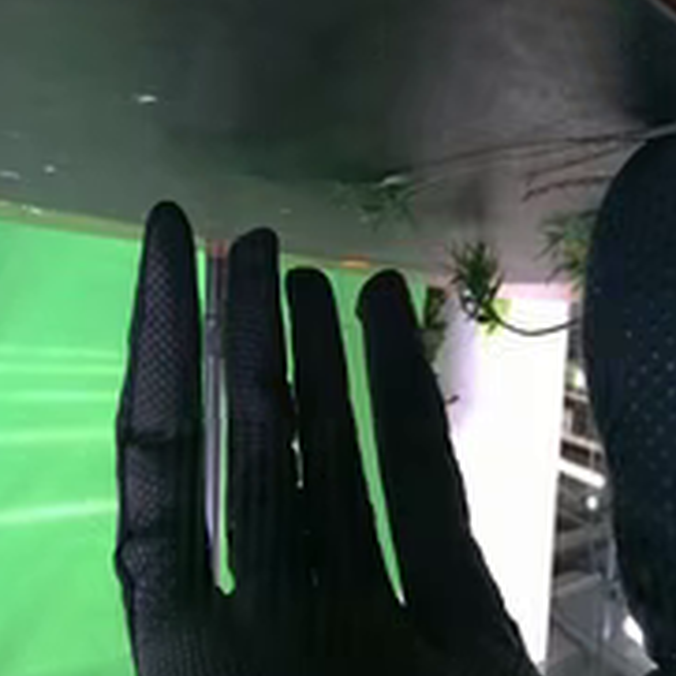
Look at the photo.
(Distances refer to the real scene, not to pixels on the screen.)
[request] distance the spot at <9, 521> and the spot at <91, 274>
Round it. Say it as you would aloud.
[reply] Thirty-six centimetres.
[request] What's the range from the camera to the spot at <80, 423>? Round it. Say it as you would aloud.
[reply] Ninety-nine centimetres.
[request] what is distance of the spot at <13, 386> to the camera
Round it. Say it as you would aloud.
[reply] Ninety-three centimetres.
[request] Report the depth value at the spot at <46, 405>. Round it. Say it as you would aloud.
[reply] Ninety-five centimetres.
